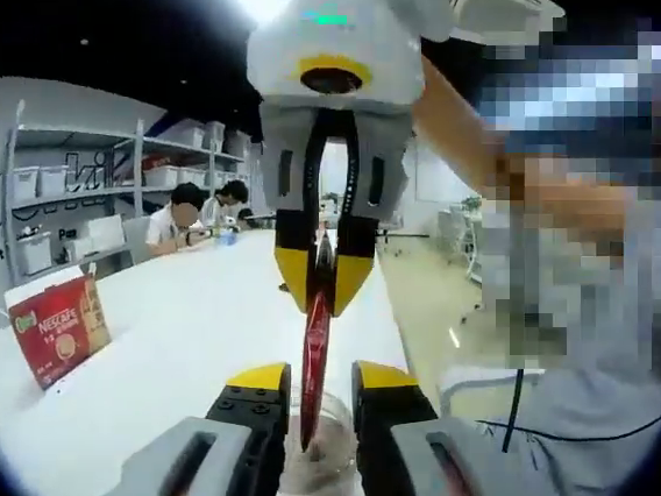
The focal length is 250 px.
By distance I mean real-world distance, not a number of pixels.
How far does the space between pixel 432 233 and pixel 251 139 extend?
4.370 meters

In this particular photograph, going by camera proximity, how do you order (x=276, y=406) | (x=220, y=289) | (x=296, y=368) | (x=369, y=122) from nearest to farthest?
(x=276, y=406)
(x=369, y=122)
(x=296, y=368)
(x=220, y=289)

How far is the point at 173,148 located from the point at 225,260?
2.464m

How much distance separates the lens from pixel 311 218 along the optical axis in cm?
13.2

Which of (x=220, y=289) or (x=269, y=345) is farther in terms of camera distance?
(x=220, y=289)

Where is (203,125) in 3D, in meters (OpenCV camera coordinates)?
(-2.113, -2.049, 3.320)

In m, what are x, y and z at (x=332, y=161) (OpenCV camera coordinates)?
(0.036, -1.815, 4.936)

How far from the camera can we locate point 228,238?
1454 mm

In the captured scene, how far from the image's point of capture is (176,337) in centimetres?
43.9

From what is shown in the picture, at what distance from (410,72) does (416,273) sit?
3268 millimetres

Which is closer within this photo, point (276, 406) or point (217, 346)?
point (276, 406)

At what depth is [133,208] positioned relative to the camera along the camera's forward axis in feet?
7.395

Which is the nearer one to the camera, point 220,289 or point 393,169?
point 393,169

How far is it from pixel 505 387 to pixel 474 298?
2.174m

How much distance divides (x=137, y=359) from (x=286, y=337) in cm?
32.5

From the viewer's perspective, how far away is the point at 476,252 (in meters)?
1.757

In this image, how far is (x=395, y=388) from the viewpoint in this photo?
3.13 inches

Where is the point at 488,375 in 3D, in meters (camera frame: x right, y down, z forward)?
(0.361, 0.289, 0.419)

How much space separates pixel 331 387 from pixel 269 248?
3.545 ft

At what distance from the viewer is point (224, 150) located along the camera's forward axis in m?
4.098

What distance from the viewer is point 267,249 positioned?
1314mm

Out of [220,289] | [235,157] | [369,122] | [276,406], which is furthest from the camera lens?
[235,157]

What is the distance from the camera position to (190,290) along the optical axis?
70.5 cm
